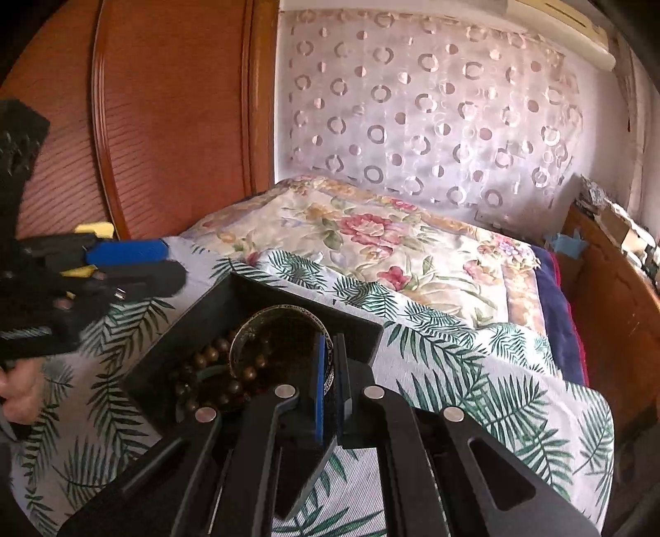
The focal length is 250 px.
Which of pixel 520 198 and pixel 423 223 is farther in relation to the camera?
pixel 520 198

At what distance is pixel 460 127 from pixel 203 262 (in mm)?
1802

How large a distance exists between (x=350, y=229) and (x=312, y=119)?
53.50 inches

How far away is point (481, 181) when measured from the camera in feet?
4.876

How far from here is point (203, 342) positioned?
17.7cm

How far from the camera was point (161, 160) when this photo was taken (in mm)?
700

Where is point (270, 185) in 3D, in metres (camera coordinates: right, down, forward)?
(-0.530, -0.852, 2.173)

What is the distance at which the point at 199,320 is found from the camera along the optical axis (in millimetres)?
170

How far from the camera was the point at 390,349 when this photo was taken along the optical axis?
0.209 meters

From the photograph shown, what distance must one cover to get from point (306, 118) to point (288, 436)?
2.163 meters

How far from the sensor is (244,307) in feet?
0.659

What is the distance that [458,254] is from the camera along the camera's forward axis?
2.882ft

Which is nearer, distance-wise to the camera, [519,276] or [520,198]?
[519,276]

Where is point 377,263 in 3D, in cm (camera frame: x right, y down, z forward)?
(15.1, -4.7, 78.2)

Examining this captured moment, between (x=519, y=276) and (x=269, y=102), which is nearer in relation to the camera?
(x=519, y=276)

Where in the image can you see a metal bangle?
(264, 318)

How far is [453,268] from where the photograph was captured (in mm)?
804

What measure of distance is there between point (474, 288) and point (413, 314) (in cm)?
28.8
